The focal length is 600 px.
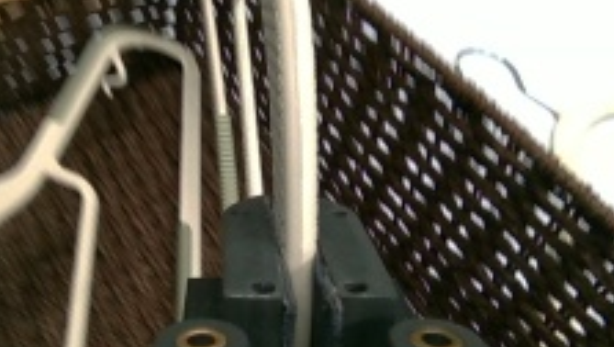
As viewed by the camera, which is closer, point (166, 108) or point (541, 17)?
point (166, 108)

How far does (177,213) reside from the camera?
304 millimetres

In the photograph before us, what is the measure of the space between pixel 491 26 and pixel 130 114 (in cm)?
30.1

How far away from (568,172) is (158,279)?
0.18 meters

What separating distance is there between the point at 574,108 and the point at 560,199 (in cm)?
26.0

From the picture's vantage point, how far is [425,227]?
275mm

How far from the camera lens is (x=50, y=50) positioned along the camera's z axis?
0.32 m

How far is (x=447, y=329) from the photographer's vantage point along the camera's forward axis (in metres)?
0.08

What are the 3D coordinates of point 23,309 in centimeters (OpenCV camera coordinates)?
(-12.8, 6.1, 25.2)

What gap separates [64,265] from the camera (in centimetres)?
27.0

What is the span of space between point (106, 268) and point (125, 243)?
0.02 metres

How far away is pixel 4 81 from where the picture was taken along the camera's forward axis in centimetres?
30.6

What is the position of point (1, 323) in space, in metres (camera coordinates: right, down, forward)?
(-0.135, 0.066, 0.245)

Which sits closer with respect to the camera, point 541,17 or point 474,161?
point 474,161

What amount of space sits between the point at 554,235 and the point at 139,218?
0.19 metres

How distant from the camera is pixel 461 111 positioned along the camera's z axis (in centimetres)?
23.8

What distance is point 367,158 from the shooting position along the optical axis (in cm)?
28.9

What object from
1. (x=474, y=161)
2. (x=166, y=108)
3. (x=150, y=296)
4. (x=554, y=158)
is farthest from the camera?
(x=166, y=108)

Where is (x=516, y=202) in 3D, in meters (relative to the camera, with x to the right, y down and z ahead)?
(0.076, 0.011, 0.232)

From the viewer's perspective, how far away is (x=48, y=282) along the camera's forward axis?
0.862 ft

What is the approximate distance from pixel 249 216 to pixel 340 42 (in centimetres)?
17.7

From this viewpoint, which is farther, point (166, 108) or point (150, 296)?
point (166, 108)

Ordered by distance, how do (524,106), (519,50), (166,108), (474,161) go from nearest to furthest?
(474,161) < (166,108) < (524,106) < (519,50)
